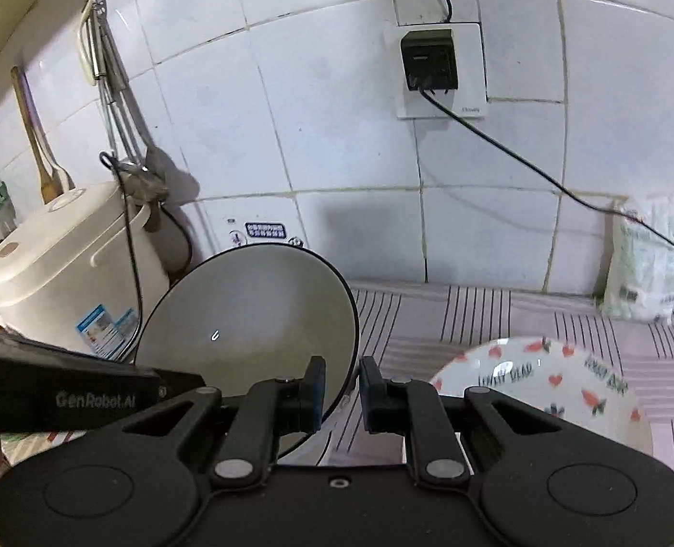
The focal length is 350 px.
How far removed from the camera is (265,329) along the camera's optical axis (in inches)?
7.02

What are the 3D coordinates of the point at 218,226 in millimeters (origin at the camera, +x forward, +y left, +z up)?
(495, 172, 69)

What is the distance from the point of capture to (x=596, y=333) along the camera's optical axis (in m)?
0.307

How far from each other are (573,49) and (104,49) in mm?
543

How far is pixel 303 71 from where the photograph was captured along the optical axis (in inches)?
12.43

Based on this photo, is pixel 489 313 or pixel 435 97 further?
pixel 489 313

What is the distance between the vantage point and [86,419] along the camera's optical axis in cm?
9.5

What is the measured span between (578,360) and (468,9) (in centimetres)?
31.7

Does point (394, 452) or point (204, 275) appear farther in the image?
point (394, 452)

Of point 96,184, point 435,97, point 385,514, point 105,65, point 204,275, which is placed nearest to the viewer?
point 385,514

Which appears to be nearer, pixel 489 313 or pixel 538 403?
pixel 538 403

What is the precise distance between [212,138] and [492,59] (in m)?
0.329

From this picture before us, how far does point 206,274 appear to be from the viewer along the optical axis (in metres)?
0.177

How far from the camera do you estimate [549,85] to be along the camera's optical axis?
0.245 m

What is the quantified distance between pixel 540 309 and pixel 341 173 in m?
0.272

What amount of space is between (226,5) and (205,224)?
0.312 m

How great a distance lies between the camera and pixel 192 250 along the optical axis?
54.7 cm

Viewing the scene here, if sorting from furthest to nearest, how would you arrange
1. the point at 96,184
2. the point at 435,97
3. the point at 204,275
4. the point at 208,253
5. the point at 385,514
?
the point at 208,253 > the point at 96,184 > the point at 435,97 > the point at 204,275 > the point at 385,514

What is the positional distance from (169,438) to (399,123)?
33.2cm

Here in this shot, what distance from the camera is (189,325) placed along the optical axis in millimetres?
172

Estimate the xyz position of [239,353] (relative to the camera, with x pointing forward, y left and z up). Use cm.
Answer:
(17.6, 5.0, -4.1)

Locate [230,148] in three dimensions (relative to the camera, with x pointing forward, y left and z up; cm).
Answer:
(40.3, 13.0, 15.4)

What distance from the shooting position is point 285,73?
0.322 metres
